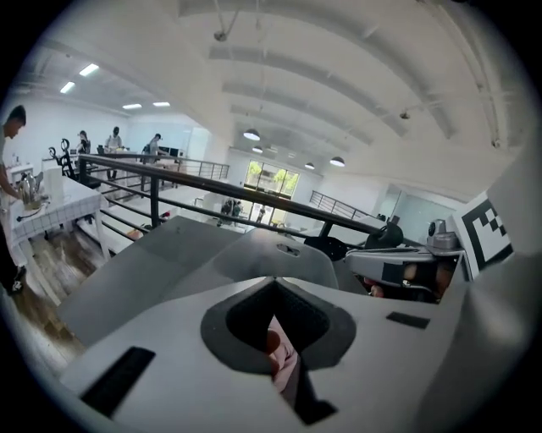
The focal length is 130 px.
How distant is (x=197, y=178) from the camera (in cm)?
77.1

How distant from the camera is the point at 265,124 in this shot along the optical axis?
16.213 ft

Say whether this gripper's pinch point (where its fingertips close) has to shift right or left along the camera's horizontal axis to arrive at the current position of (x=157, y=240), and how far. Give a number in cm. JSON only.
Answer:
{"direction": "left", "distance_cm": 56.3}

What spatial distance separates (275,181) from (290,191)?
3.744ft

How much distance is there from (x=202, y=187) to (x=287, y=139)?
6.361 meters

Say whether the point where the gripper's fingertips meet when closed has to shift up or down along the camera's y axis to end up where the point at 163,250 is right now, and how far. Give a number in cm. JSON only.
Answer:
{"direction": "down", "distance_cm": 10.6}

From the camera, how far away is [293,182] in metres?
7.589

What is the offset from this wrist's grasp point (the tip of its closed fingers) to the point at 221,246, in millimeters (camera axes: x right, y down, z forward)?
(-279, 116, 531)

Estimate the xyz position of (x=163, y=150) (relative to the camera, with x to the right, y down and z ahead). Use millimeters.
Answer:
(-3428, -2047, 3056)

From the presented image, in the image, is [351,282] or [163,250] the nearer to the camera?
[163,250]

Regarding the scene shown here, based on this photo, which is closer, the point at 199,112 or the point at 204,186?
the point at 204,186

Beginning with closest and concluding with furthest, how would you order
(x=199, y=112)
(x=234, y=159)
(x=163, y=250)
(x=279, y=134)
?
1. (x=163, y=250)
2. (x=199, y=112)
3. (x=279, y=134)
4. (x=234, y=159)

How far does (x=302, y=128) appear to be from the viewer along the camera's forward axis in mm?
4618

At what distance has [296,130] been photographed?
477.8 centimetres

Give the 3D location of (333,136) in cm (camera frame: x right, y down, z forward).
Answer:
(245.6, -318.1, 443.0)

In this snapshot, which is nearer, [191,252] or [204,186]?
[191,252]

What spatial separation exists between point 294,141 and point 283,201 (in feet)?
20.409

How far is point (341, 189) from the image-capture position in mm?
5646

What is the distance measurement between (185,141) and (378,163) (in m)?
7.346

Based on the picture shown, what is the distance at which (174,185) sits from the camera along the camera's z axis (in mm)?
3403

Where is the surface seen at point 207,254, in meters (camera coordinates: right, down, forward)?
(-0.305, 0.188, 0.544)

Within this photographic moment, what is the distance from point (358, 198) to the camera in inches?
177.23

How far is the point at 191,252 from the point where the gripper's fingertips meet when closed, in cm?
56.8

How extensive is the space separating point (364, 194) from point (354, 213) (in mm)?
831

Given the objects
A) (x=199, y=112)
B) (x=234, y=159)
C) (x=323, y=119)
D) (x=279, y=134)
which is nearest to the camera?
(x=199, y=112)

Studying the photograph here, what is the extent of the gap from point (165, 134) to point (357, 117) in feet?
23.128

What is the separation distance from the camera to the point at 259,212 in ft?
27.289
